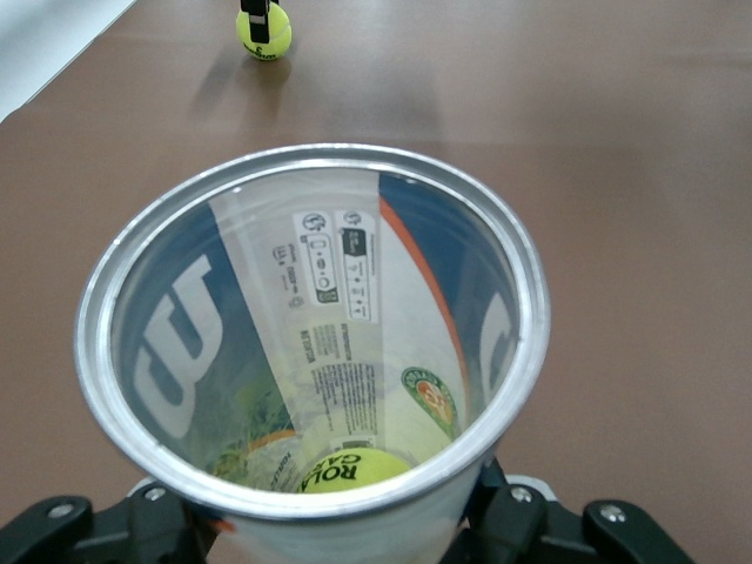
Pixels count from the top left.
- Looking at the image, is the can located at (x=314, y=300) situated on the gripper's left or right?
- Left
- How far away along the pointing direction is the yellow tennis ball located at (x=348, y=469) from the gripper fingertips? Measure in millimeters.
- About 33 millimeters
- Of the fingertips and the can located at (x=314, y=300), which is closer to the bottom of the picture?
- The fingertips
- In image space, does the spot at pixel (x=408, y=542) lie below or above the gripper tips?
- Below
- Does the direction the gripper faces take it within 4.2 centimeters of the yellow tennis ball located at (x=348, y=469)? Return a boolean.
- True
